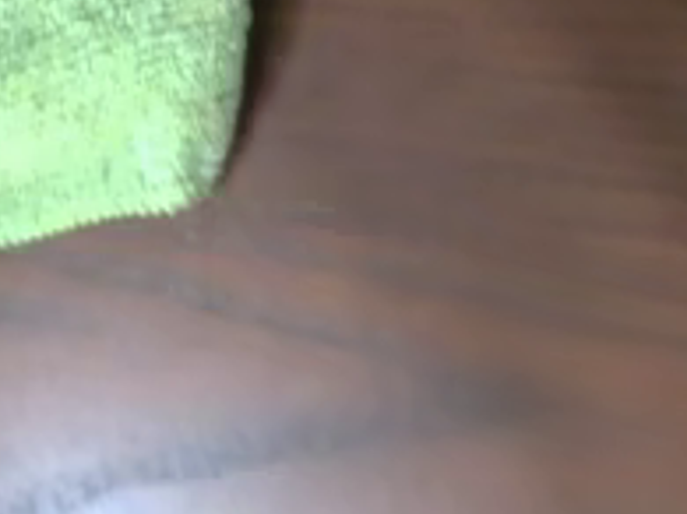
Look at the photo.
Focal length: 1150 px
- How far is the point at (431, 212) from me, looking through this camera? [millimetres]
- Looks like 224 mm.
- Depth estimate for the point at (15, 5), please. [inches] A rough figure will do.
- It's about 9 in away.
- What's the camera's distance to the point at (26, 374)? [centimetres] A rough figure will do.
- It's 24 cm away.
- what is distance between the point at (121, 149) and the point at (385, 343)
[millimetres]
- Estimated: 64 mm.
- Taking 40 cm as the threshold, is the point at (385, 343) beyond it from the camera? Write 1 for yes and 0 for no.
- 0
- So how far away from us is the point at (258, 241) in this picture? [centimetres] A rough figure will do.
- Approximately 23 cm.
